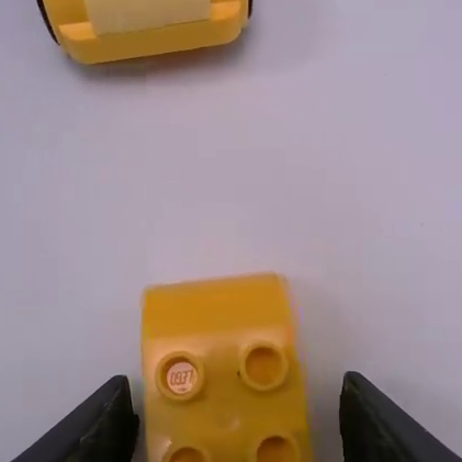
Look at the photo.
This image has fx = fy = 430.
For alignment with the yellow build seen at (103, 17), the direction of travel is left.
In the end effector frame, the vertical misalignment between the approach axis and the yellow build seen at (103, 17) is 3.0in up.
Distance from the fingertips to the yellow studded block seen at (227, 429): 0.7in.
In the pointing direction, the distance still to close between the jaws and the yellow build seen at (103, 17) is 2.2in.
